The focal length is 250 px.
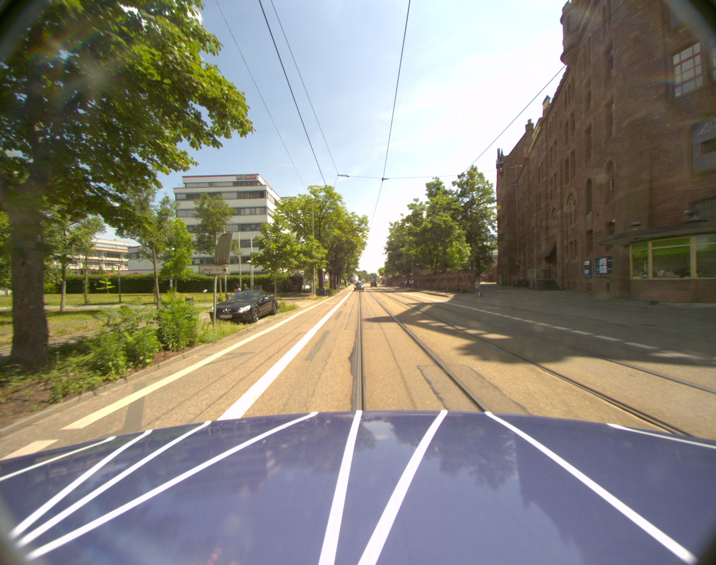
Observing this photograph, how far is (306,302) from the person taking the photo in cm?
2313

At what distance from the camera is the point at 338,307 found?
17175mm

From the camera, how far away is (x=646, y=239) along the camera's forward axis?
10.3 metres

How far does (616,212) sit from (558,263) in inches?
471

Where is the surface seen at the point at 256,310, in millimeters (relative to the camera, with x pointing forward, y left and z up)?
(10612, 4345, -1077)

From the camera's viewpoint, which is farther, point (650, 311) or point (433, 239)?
point (433, 239)

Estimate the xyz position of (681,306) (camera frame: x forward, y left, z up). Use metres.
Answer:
(9.95, -12.74, -0.86)

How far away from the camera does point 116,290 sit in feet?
136

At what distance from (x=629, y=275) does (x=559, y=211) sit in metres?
16.2

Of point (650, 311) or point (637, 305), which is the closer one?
point (650, 311)

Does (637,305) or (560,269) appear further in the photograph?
(560,269)

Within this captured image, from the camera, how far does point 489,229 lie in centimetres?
4080

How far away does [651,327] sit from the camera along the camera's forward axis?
796 cm

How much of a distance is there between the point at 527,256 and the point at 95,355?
153 feet

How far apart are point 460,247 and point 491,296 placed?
944cm

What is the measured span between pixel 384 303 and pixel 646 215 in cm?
1525

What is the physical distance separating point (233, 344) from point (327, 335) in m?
2.87

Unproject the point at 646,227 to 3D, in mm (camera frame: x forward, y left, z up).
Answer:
(13056, -14930, 3016)

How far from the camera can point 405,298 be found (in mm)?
24190

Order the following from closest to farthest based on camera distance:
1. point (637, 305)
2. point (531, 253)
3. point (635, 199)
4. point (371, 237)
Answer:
point (637, 305), point (635, 199), point (371, 237), point (531, 253)

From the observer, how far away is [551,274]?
28583mm

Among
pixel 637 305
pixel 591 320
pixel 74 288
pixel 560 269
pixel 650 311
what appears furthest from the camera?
pixel 74 288

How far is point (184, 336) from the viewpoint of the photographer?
20.1 ft
